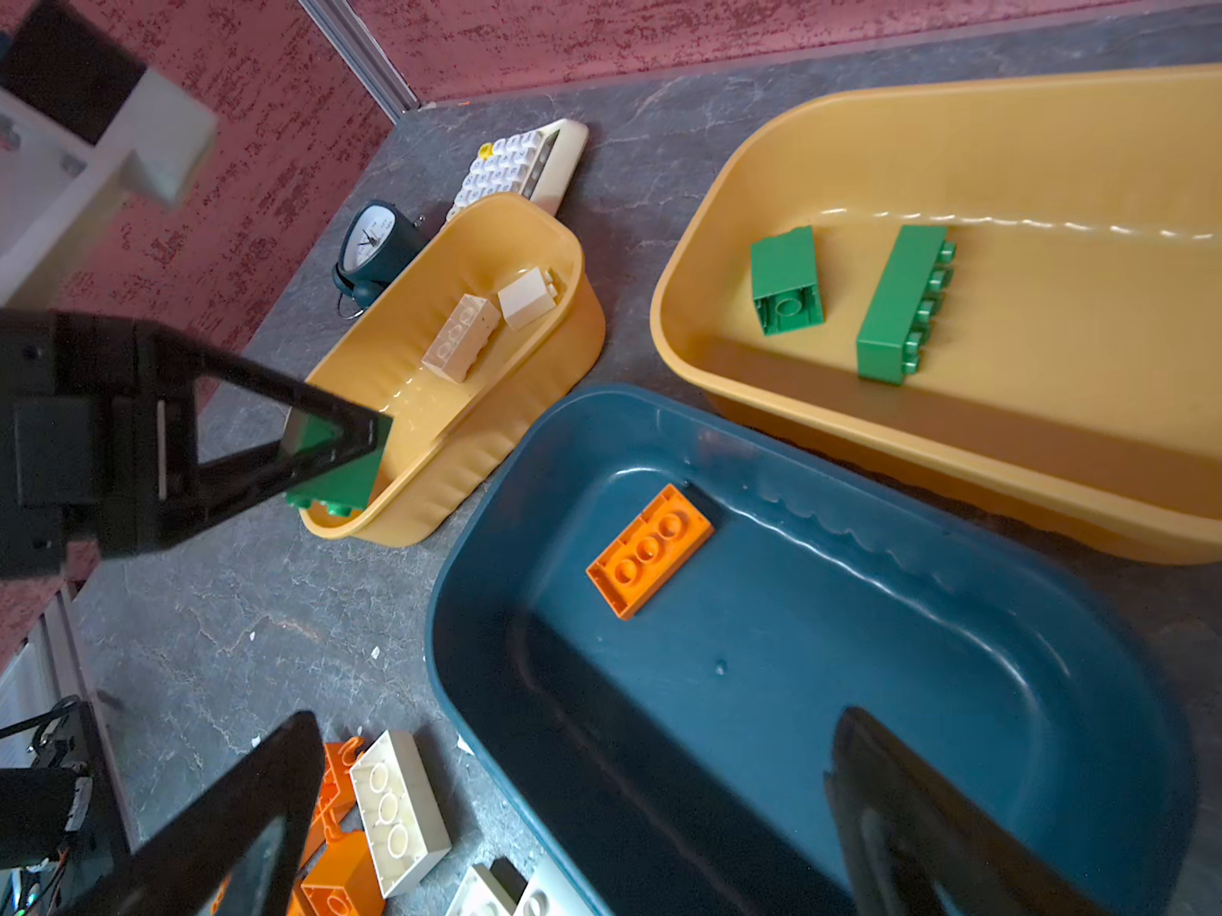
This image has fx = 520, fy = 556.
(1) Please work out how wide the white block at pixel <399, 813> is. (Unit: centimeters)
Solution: 4.2 cm
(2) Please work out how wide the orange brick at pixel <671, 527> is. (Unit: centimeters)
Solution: 3.5 cm
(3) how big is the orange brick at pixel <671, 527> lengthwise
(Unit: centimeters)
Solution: 6.5 cm
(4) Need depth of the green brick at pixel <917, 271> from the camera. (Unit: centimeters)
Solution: 23.8 cm
